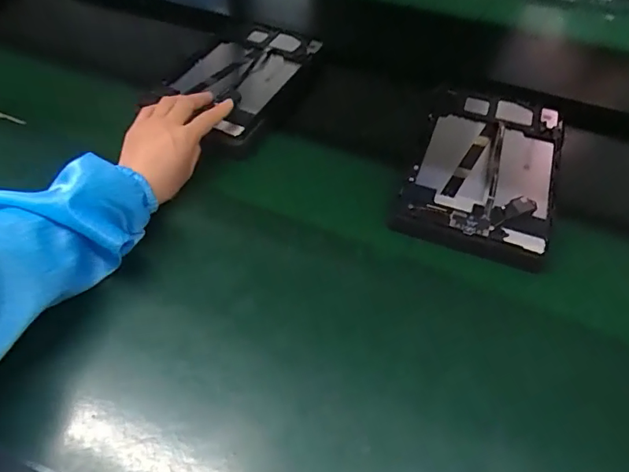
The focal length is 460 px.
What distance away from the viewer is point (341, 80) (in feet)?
2.132

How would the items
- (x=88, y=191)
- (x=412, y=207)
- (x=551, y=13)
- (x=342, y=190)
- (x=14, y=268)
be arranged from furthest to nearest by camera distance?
(x=551, y=13) > (x=342, y=190) > (x=412, y=207) > (x=88, y=191) > (x=14, y=268)

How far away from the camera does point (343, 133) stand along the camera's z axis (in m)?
0.688

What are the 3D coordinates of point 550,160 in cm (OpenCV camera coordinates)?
(25.5, -8.2, 49.6)

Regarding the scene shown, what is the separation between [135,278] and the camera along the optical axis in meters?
0.427

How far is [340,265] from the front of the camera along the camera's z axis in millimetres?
435

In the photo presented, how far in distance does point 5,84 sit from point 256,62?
20.07 inches

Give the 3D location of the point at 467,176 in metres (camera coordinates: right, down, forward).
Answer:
(0.160, -0.062, 0.481)

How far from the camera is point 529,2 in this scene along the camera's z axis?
2.881 feet

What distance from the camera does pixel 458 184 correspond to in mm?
474

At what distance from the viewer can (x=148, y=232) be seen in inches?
18.19

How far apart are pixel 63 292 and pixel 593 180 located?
655 millimetres

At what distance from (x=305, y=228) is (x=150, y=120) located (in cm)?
19.5

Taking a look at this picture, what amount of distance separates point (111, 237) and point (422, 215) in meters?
0.286

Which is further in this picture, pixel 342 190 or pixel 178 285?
pixel 342 190

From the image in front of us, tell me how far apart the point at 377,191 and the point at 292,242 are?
0.362ft

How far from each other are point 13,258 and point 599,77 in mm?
1185

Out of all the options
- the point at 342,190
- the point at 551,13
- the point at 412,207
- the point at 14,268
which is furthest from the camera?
the point at 551,13

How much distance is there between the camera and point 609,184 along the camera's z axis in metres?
0.634

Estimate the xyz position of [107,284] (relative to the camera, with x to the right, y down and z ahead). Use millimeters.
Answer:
(-190, 45, 420)

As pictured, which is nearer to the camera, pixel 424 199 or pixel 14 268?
pixel 14 268

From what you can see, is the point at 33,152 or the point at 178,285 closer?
the point at 178,285

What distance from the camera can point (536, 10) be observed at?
0.893m
